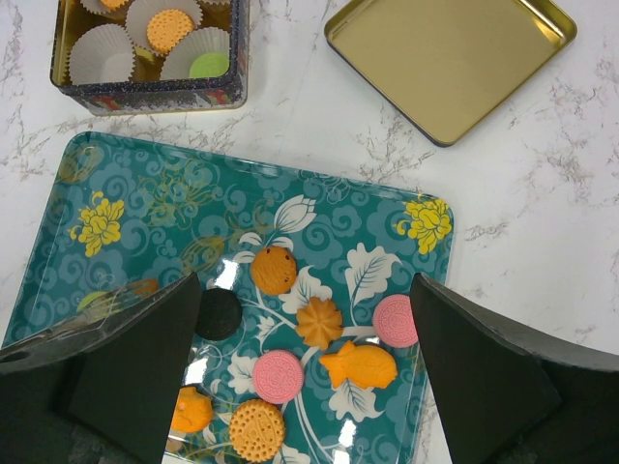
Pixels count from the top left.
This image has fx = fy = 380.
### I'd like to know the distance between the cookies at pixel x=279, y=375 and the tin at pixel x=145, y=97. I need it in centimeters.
about 28.1 centimeters

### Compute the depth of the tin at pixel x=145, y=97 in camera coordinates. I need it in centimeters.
about 35.2 centimeters

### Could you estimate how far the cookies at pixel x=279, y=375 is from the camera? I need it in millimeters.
about 322 millimeters

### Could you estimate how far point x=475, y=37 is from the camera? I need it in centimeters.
about 36.5 centimeters

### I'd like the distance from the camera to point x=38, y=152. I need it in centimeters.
about 38.9 centimeters

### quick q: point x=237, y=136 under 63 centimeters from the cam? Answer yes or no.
yes

